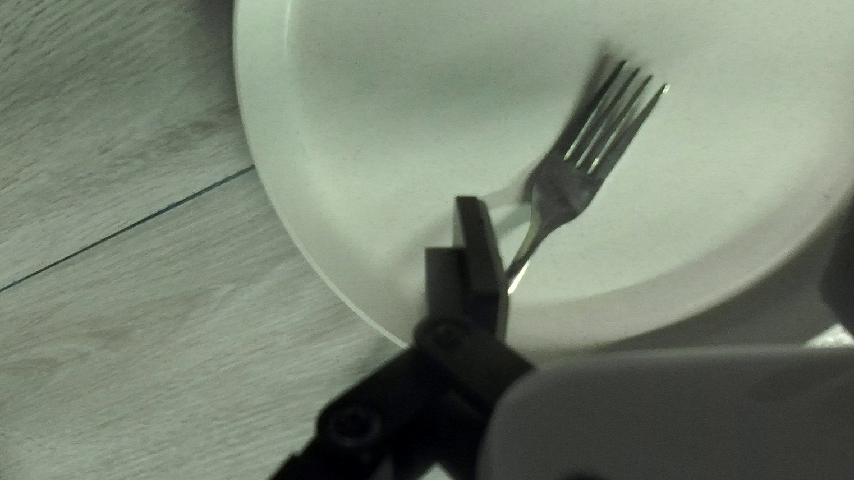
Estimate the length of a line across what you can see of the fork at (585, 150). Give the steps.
True size ≈ 8.3 cm
Edge pixels: (516, 252), (641, 71)
Size in pixels = √((641 − 516)² + (252 − 71)²) = 220 px
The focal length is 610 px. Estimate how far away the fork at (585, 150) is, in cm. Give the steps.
Depth = focal length × true size ÷ size in pixels = 610 × 8.3 ÷ 220 = 23.0 cm
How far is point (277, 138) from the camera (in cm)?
23.8
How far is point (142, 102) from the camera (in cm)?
26.3
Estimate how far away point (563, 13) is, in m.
0.219
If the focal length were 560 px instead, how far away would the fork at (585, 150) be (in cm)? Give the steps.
Depth = focal length × true size ÷ size in pixels = 560 × 8.3 ÷ 220 = 21.1 cm
